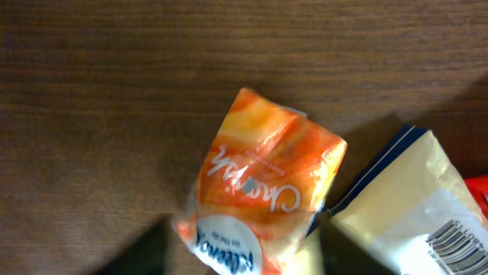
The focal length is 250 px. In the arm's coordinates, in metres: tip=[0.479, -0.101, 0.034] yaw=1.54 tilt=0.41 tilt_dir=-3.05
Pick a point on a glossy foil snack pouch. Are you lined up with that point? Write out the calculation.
Glossy foil snack pouch: pixel (268, 171)
Going straight down, the gripper lands at: (242, 225)
Error right in the image ≈ 0.009 m
Error up in the image ≈ 0.021 m
Image right, in the arm's axes = (cos(yaw), sin(yaw)) = (cos(1.54), sin(1.54)) = (0.031, 1.000)
Image up, in the arm's axes = (-sin(yaw), cos(yaw)) = (-1.000, 0.031)
Move = error right · image right + error up · image up = 0.009 · (0.031, 1.000) + 0.021 · (-1.000, 0.031) = (-0.021, 0.010) m
New position = tip + move = (0.479, -0.101) + (-0.021, 0.010) = (0.458, -0.091) m
Distance to move = √((-0.021)² + 0.010²) = 0.023 m
Lined up (within 0.02 m)? 0.023 ≥ 0.02, so no
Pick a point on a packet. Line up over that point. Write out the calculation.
Packet: pixel (412, 218)
Going straight down, the gripper lands at: (242, 225)
Error right in the image ≈ 0.067 m
Error up in the image ≈ 0.003 m
Image right, in the arm's axes = (cos(yaw), sin(yaw)) = (cos(1.54), sin(1.54)) = (0.031, 1.000)
Image up, in the arm's axes = (-sin(yaw), cos(yaw)) = (-1.000, 0.031)
Move = error right · image right + error up · image up = 0.067 · (0.031, 1.000) + 0.003 · (-1.000, 0.031) = (-0.001, 0.067) m
New position = tip + move = (0.479, -0.101) + (-0.001, 0.067) = (0.478, -0.034) m
Distance to move = √((-0.001)² + 0.067²) = 0.067 m
Lined up already (within 0.02 m)? 0.067 ≥ 0.02, so no
